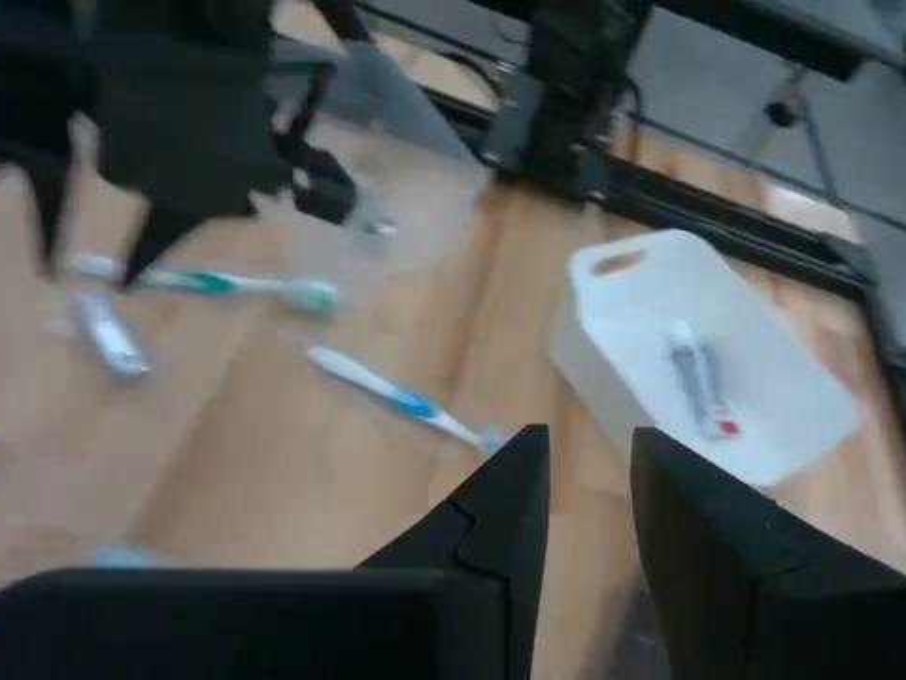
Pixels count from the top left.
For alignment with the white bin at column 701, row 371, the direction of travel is right.
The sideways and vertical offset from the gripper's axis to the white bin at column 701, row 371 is 11.1 cm to the right and 13.3 cm down.
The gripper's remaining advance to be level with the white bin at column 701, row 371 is 34.4 cm.
